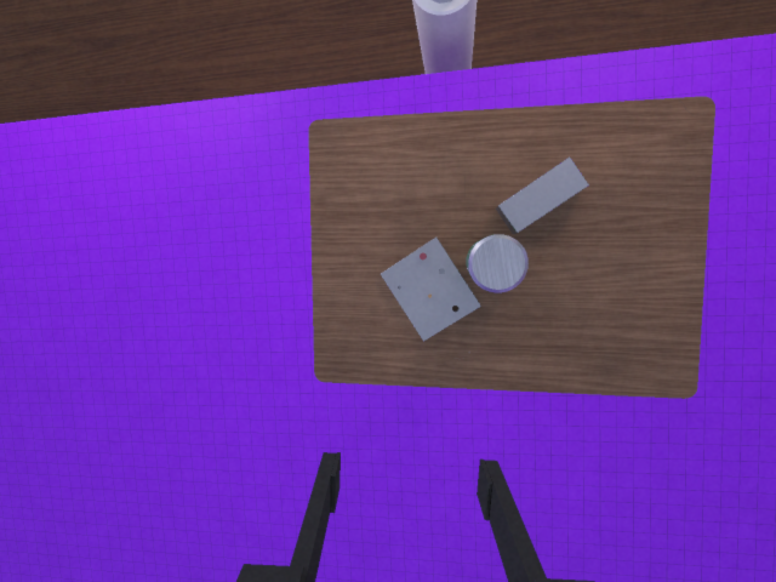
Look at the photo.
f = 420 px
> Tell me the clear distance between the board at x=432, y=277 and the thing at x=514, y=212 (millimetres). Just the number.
89
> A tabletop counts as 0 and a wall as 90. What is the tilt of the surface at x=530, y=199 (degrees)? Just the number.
0
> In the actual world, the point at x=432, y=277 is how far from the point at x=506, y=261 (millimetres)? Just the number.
144
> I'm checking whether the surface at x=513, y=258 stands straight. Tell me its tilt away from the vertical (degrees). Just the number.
90
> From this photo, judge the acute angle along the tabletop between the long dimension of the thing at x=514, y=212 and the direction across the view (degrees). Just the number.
35
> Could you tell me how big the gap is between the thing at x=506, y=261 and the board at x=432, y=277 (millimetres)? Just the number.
11
